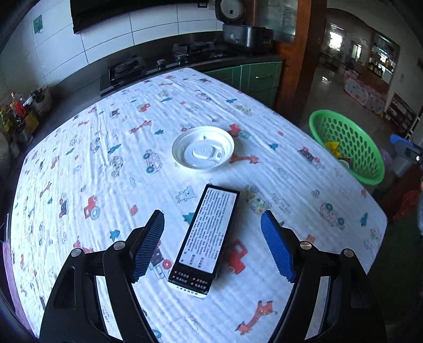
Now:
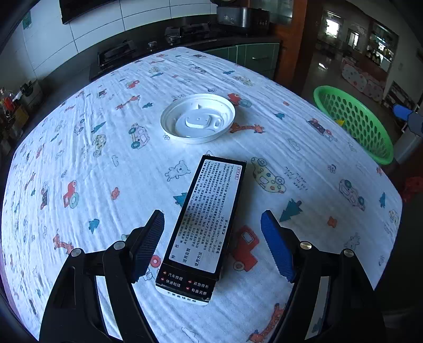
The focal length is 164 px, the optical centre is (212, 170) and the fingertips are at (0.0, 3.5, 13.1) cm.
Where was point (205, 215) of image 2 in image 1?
[206, 231]
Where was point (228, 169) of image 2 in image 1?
[225, 196]
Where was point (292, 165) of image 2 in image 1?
[279, 192]
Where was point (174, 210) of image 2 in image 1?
[183, 226]
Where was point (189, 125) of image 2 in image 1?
[195, 155]
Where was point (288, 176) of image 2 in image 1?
[275, 201]
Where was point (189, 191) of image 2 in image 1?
[195, 212]
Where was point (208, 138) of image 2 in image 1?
[211, 168]
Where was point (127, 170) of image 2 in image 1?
[143, 191]
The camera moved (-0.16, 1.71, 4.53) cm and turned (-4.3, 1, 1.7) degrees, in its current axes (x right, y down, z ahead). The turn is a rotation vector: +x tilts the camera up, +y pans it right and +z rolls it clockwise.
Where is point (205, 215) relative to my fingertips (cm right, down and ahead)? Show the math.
Match in image 1: (206, 231)
Lens distortion: small
Without the rotation = (206, 231) rotated by (4.3, -1, -1.7) degrees = (205, 218)
Parallax in y = 218 - 215 = 3 px, too small to triangulate
Estimated depth: about 12.6 cm
Right of the camera: about -0.6 cm
Down from the camera: about 3.6 cm
From the fingertips = (right, down, depth) - fingertips = (-0.6, 3.6, 12.6) - (0.0, 3.5, 13.1) = (-0.6, 0.1, -0.5) cm
Between the fingers? yes
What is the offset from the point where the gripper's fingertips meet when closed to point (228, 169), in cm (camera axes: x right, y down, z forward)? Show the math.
Match in image 1: (225, 196)
Lens distortion: small
Without the rotation = (225, 196) rotated by (4.3, -1, -1.7) degrees = (223, 183)
Parallax in y = 183 - 169 = 14 px
Pixels from centre = 183 - 170 = 13 px
Depth = (focal length * move down - pixels from centre * move ahead) / parallax = (164 * 1.71 - 13 * 4.53) / 14 = (280.44 - 58.89) / 14 = 221.55 / 14 = 15.8 cm
Right of the camera = (x - centre x) * depth / focal length = (228 - 212) * 15.8 / 164 = 1.5 cm
Down from the camera = (y - centre y) * depth / focal length = (169 - 170) * 15.8 / 164 = -0.1 cm
From the fingertips = (right, down, depth) - fingertips = (1.5, -0.1, 15.8) - (0.0, 3.5, 13.1) = (1.5, -3.6, 2.7) cm
Between the fingers? no
